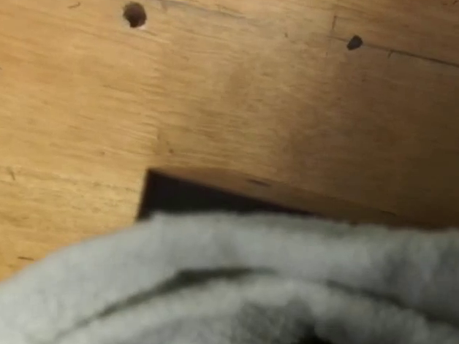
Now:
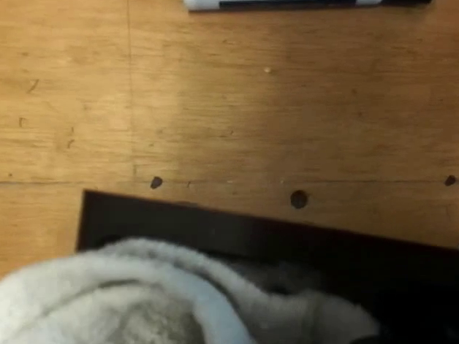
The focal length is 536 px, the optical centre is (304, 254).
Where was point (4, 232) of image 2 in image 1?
[172, 64]
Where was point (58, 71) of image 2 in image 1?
out of view
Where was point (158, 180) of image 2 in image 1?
[357, 41]
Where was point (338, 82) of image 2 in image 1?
out of view
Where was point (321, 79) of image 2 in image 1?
out of view
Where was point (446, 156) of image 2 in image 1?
out of view
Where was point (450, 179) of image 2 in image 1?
out of view
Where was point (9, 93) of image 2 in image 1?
out of view
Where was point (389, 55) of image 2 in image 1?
out of view
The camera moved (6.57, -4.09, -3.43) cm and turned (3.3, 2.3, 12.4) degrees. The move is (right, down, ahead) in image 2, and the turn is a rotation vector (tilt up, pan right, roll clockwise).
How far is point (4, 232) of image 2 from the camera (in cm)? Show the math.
In image 1: (172, 64)
Lens distortion: small
Without the rotation = (172, 64) rotated by (-3.3, -2.3, -12.4) degrees = (117, 130)
Parallax in x = 117 - 4 = 113 px
Pixels from centre = 117 - 304 = -187 px
Depth = (focal length × move right - pixels from centre × move ahead) / parallax = (536 × 6.57 - (-187) × (-3.43)) / 113 = (3521.52 - 641.41) / 113 = 2880.11 / 113 = 25.5 cm
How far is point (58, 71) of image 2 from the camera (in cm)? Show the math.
In image 1: out of view, so can't triangulate
Estimated depth ≈ 25.2 cm
